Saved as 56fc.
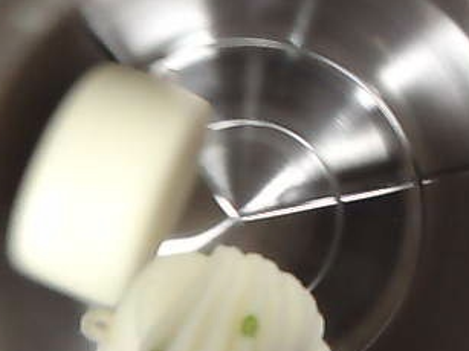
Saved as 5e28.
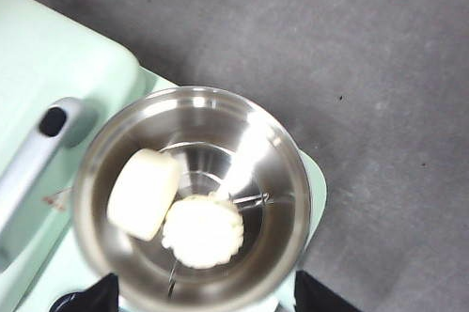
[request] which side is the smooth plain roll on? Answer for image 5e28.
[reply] Left
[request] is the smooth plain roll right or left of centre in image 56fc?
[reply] Left
